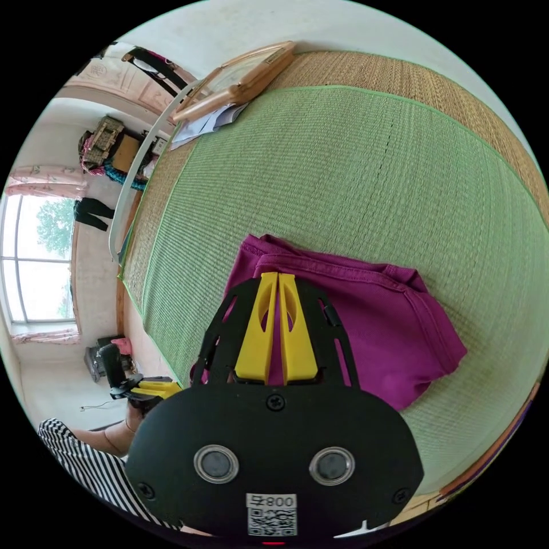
Operator: Range to the spot at [333, 175]? Tell me briefly.
Robot: Close to 18.9cm.
Operator: Estimate how far the spot at [227, 267] lies from the spot at [249, 246] in the physical scene. Tell me briefly.
Robot: Roughly 7.5cm in a straight line.
Operator: From the spot at [172, 297], how far is the spot at [199, 226]? Tell me briefly.
Robot: Close to 18.0cm.
